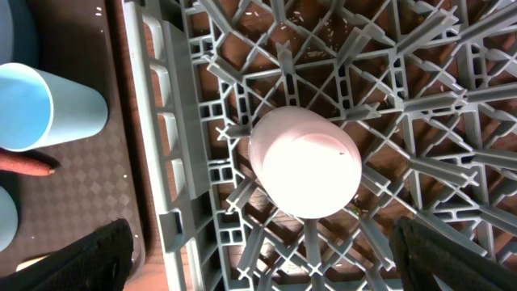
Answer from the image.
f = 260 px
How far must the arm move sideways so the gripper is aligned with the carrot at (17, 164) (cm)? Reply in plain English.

Taken left-right from the claw, the carrot at (17, 164) is located 28.5 cm left.

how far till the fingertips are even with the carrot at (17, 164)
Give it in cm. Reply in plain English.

The approach-axis offset between the TCP and the carrot at (17, 164) is 19.6 cm.

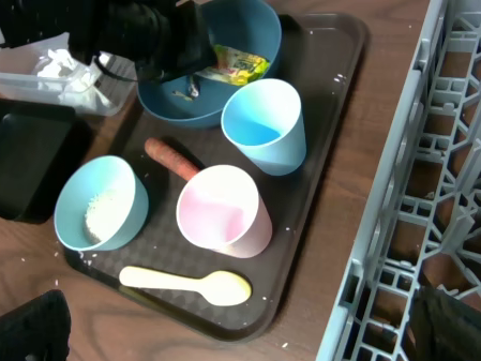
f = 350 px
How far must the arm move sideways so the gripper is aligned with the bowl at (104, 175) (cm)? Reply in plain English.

Taken left-right from the claw, the bowl at (104, 175) is located 16.7 cm left.

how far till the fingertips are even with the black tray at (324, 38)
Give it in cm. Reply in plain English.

The approach-axis offset between the TCP and the black tray at (324, 38) is 40.8 cm.

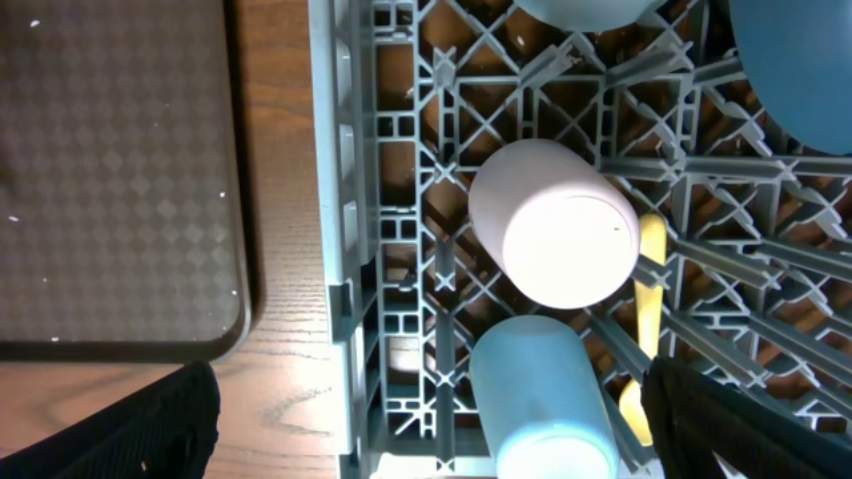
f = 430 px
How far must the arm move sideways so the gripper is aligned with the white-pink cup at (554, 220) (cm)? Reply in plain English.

Taken left-right from the claw, the white-pink cup at (554, 220) is located 5.3 cm right.

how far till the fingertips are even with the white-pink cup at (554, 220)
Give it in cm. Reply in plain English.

The approach-axis offset between the TCP and the white-pink cup at (554, 220) is 8.9 cm.

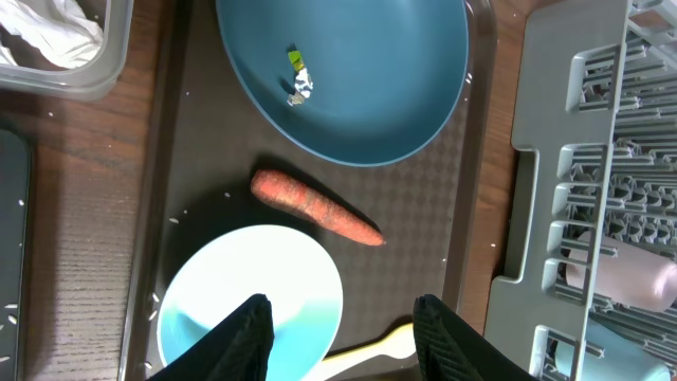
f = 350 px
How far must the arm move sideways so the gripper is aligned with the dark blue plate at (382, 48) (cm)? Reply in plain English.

Taken left-right from the claw, the dark blue plate at (382, 48) is located 3.6 cm right.

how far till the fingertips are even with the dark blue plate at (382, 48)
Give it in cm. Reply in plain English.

The approach-axis offset between the TCP and the dark blue plate at (382, 48) is 25.7 cm.

